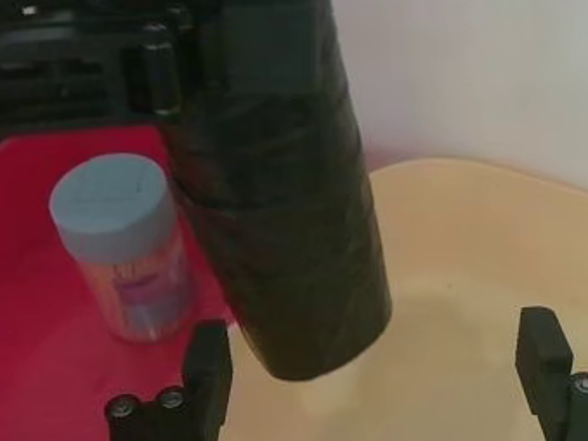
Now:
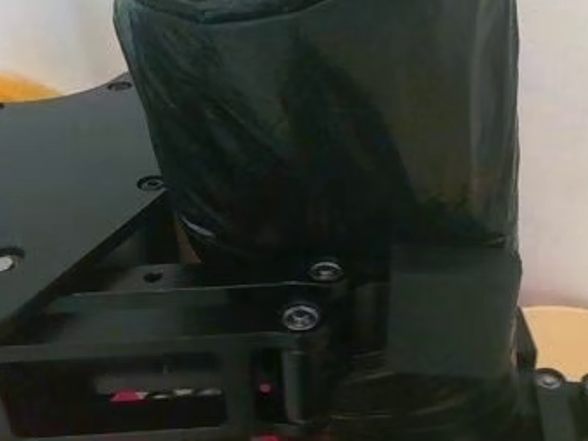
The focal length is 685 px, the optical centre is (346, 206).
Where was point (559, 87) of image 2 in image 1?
out of view
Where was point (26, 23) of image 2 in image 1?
out of view
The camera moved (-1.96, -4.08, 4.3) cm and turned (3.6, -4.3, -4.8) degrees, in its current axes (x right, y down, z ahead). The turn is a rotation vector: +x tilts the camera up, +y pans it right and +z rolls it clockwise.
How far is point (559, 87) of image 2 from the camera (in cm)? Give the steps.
Match in image 1: out of view, so can't triangulate
Estimated depth ≈ 22.8 cm
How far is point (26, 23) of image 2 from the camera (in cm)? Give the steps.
Match in image 1: out of view, so can't triangulate
Estimated depth ≈ 39.8 cm
